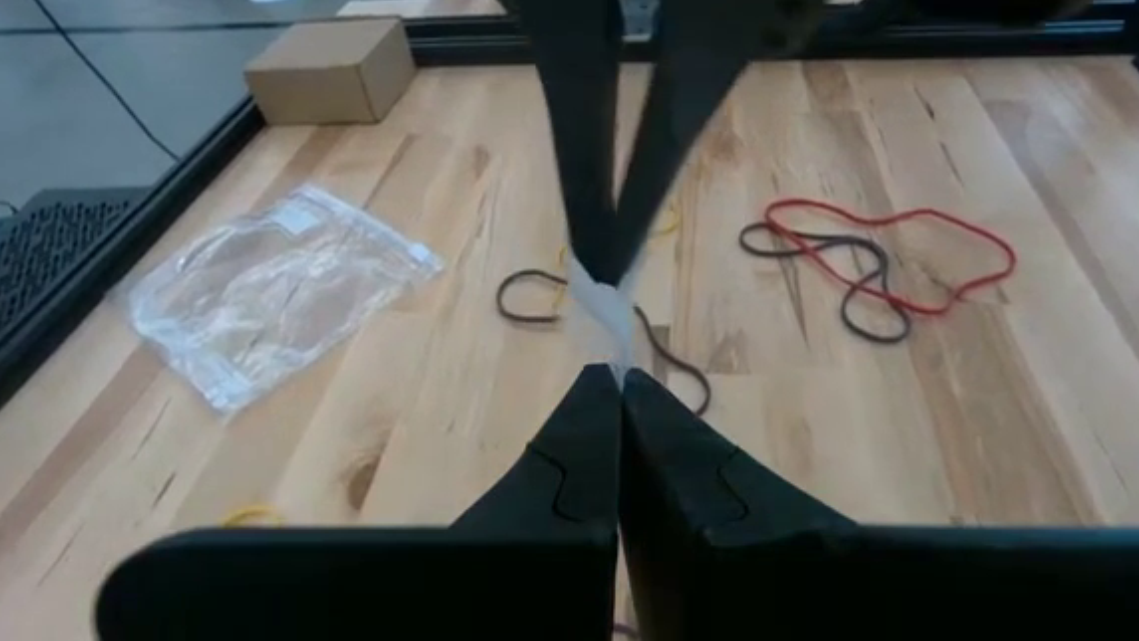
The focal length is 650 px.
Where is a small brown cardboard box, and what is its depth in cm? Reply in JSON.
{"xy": [327, 76], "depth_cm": 52.6}
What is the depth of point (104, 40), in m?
3.058
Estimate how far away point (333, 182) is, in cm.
48.8
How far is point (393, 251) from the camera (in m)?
0.418
